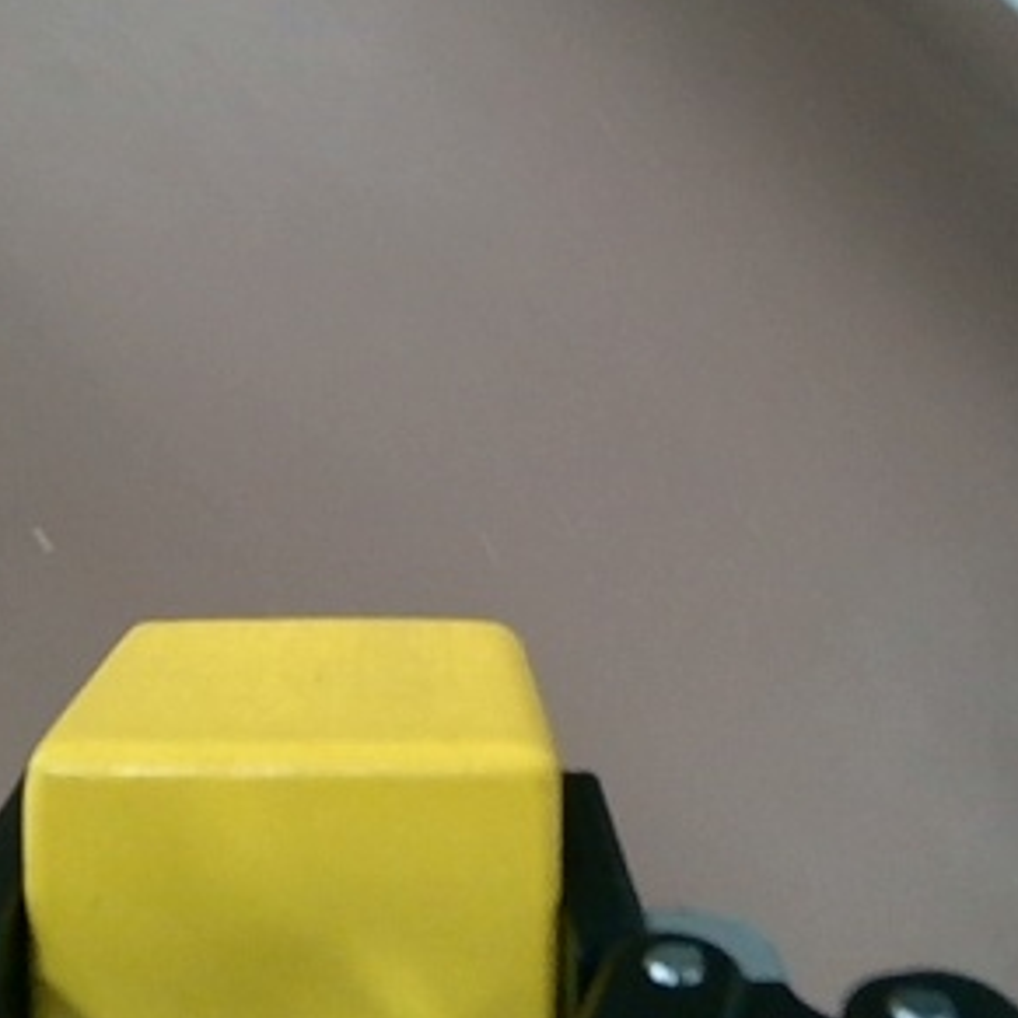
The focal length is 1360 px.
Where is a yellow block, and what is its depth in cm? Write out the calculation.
Pixel: (288, 851)
Opposite edges: (29, 904), (557, 904)
Size in pixels = 557 - 29 = 528 px
Actual size ≈ 4.9 cm
Depth = focal length · actual size / size in pixels = 1360 · 4.9 / 528 = 12.6 cm
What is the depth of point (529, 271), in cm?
58.1
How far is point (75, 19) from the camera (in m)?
0.584
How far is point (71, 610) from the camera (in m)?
0.580
